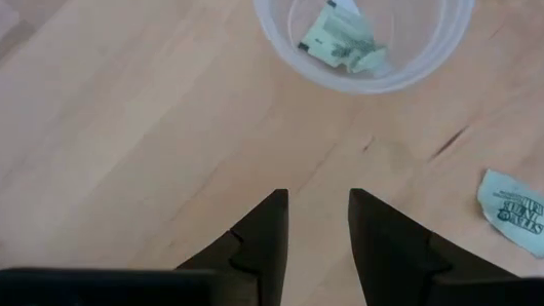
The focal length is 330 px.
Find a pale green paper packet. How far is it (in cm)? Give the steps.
Position in the image: (532, 220)
Endpoints: (505, 234), (532, 190)
Size in pixels = √((532 − 505)² + (234 − 190)²) = 52 px
Real size ≈ 3.5 cm
Depth = focal length × real size / size in pixels = 330 × 3.5 / 52 = 22.2 cm
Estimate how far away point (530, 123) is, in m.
0.22
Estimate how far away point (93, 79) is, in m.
0.21
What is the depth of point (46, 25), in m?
0.21
